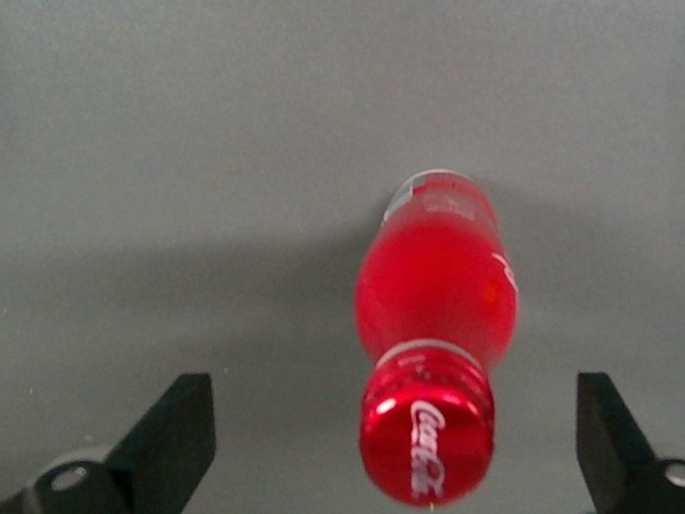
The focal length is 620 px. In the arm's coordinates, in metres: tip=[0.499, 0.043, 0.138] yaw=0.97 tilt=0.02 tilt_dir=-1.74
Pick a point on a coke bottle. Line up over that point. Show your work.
Coke bottle: pixel (432, 317)
Where the gripper would land: (387, 385)
Error right in the image ~ 0.012 m
Error up in the image ~ 0.016 m
Image right, in the arm's axes = (cos(yaw), sin(yaw)) = (cos(0.97), sin(0.97)) = (0.565, 0.825)
Image up, in the arm's axes = (-sin(yaw), cos(yaw)) = (-0.825, 0.565)
Move = error right * image right + error up * image up = 0.012 * (0.565, 0.825) + 0.016 * (-0.825, 0.565) = (-0.006, 0.019) m
New position = tip + move = (0.499, 0.043) + (-0.006, 0.019) = (0.493, 0.062) m
Distance to move = sqrt((-0.006)**2 + 0.019**2) = 0.01992 m
Lined up before moving (within 0.02 m)? 0.01992 < 0.02, so yes
